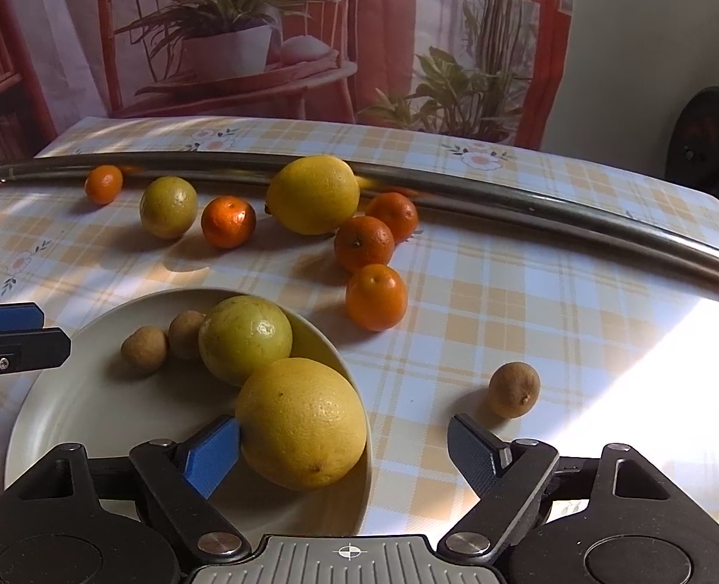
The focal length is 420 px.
the smooth round cream glazed plate at column 81, row 411 z-depth: 0.202 m
closer one (the long polished grey metal tube at column 477, row 197, the spot at pixel column 479, row 336): the spot at pixel column 479, row 336
nearer of the spot at pixel column 683, row 279 and the spot at pixel column 133, row 122: the spot at pixel column 683, row 279
real distance the glossy checked yellow-and-white tablecloth at column 533, row 288 to the spot at pixel column 133, row 122: 0.531 m
d(the smooth round cream glazed plate at column 81, row 411, the long polished grey metal tube at column 477, row 197): 0.303 m
